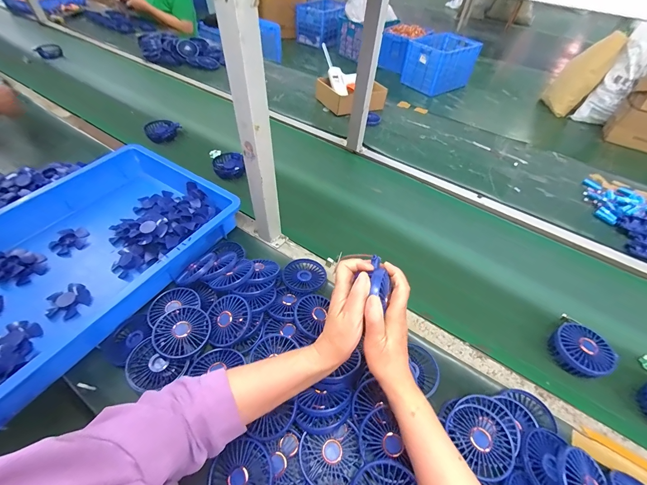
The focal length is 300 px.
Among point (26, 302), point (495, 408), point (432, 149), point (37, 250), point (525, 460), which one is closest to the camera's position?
point (525, 460)

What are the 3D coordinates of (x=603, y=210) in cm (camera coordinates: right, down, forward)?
(71.5, -8.3, 76.1)

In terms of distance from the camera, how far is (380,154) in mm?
922

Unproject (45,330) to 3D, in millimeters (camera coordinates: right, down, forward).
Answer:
(-475, 150, 509)

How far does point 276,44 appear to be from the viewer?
204.7cm

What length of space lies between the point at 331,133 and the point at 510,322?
747 mm

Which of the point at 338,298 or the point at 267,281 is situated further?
the point at 267,281

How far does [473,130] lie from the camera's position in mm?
1060

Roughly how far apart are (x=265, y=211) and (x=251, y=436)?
38.0cm

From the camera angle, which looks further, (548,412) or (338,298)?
(548,412)

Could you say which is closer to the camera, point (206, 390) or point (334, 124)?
point (206, 390)

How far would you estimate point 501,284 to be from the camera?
2.218 ft

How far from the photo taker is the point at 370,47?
701 millimetres

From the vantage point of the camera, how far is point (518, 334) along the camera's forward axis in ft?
2.053

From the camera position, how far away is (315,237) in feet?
2.524

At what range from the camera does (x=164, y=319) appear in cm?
49.8

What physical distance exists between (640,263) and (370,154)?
0.695 meters

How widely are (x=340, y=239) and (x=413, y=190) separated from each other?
0.237 m

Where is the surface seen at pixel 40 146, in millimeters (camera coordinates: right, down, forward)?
(-755, -255, 795)

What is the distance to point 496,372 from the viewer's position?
0.504 metres

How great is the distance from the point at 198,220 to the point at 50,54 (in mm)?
1235

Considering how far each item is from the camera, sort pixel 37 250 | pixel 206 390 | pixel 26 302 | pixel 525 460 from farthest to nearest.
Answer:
pixel 37 250, pixel 26 302, pixel 525 460, pixel 206 390

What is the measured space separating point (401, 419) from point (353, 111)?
2.462 ft
